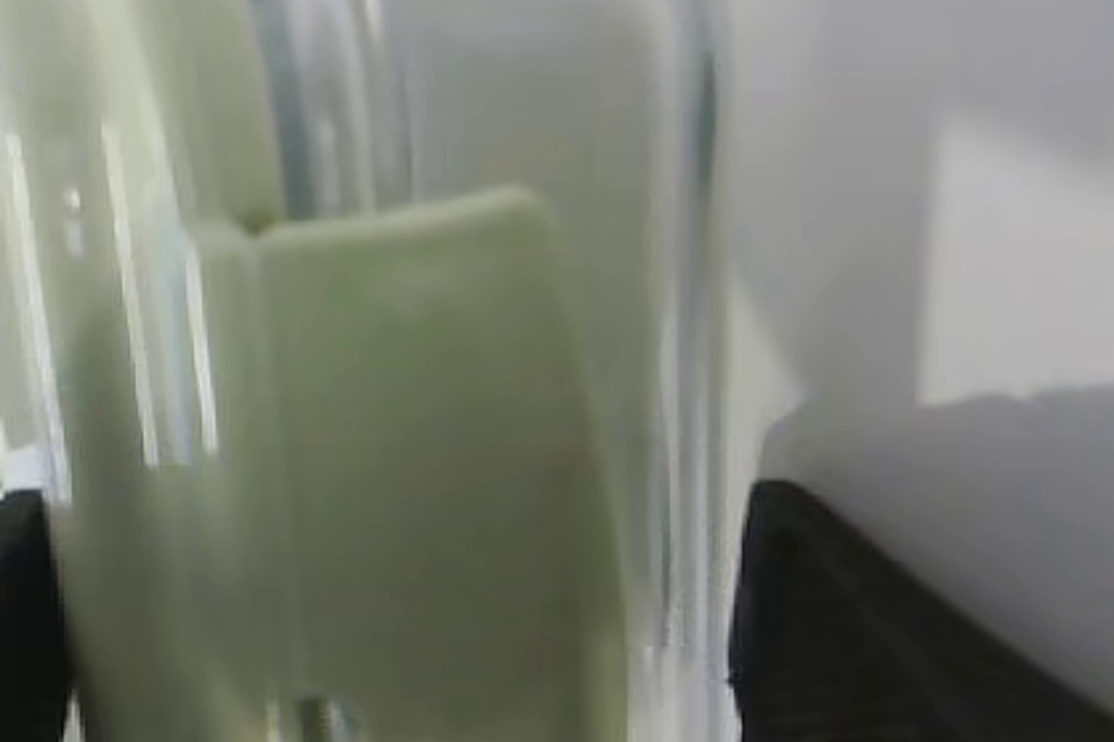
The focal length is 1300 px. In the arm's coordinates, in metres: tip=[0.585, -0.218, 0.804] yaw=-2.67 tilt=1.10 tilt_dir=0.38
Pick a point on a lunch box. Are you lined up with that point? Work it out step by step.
Lunch box: pixel (354, 243)
Spot straight below the gripper: (398, 574)
Gap right in the image ≈ 0.023 m, ignoring height (the point only appears left of the landing spot because of the viewpoint)
Gap up in the image ≈ 0.040 m
Image right, in the arm's axes = (cos(yaw), sin(yaw)) = (cos(-2.67), sin(-2.67)) = (-0.891, -0.454)
Image up, in the arm's axes = (-sin(yaw), cos(yaw)) = (0.454, -0.891)
Move = gap right · image right + gap up · image up = 0.023 · (-0.891, -0.454) + 0.040 · (0.454, -0.891) = (-0.002, -0.046) m
Target = tip + move = (0.585, -0.218) + (-0.002, -0.046) = (0.583, -0.264) m
Length of the move = √((-0.002)² + (-0.046)²) = 0.046 m
Lined up (within 0.02 m)? 0.046 ≥ 0.02, so no
